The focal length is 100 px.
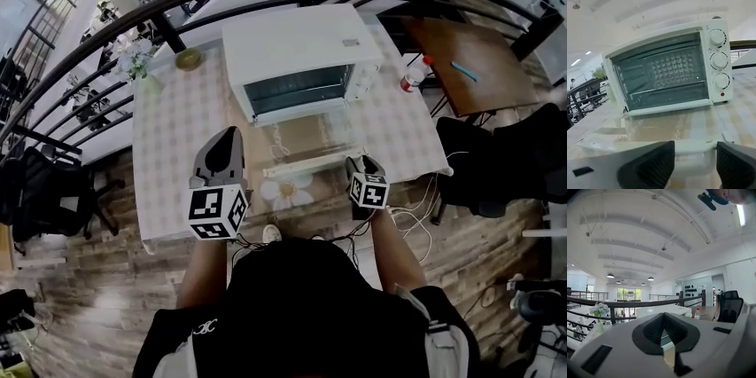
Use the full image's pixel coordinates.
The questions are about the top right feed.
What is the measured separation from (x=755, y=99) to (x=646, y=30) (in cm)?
645.0

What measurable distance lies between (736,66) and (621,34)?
573.1cm

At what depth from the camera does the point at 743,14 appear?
7.932 feet

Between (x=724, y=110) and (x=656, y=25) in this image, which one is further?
(x=656, y=25)

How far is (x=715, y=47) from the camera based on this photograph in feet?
0.729

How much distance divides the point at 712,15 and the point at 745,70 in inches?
172.33

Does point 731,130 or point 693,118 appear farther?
point 693,118

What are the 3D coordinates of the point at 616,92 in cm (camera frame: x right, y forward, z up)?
(-17.3, 39.4, 0.6)

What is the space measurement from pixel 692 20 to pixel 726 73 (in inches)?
246.53

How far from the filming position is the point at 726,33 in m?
0.199

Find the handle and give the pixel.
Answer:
(695, 145)

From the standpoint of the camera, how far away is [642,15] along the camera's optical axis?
411.0cm

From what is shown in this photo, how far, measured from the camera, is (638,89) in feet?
1.603

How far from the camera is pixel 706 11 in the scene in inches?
148.11

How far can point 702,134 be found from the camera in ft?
0.672

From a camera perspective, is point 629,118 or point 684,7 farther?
point 684,7

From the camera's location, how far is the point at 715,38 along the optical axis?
0.687ft

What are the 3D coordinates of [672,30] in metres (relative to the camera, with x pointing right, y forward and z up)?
(0.021, 0.245, 0.175)
